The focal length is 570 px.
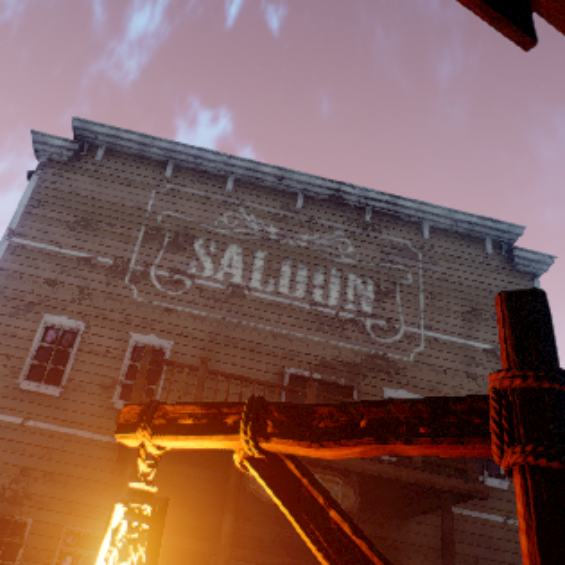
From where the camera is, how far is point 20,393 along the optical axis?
1192cm

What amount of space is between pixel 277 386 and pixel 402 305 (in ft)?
20.2

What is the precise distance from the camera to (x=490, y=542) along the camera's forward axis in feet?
42.8

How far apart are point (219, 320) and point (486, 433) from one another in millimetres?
12228

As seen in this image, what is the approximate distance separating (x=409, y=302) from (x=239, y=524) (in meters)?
6.90

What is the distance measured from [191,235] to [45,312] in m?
3.99

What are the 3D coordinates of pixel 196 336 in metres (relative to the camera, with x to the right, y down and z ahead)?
(-2.04, 1.21, 13.44)

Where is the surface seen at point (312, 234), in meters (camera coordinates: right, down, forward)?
(0.78, -1.36, 15.57)

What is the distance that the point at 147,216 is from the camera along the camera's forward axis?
14564 mm

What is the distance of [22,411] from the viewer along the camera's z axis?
11772mm

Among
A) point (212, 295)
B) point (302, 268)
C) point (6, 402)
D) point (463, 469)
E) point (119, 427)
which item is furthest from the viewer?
point (302, 268)

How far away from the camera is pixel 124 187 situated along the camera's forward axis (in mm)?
14788

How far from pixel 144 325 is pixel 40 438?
3.16 m

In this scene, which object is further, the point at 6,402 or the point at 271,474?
the point at 6,402

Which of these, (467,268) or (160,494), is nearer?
(160,494)

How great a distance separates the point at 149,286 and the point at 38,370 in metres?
3.19

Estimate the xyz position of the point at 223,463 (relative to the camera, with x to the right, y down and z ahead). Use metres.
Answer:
(-1.19, 3.47, 11.53)

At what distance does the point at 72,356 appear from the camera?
41.0 feet

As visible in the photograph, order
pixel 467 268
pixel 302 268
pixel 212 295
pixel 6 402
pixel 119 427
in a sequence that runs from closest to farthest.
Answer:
pixel 119 427
pixel 6 402
pixel 212 295
pixel 302 268
pixel 467 268

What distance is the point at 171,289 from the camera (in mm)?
13799

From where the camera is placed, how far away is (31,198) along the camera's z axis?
45.8 feet

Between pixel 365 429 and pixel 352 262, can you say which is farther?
pixel 352 262

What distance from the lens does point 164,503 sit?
2194mm
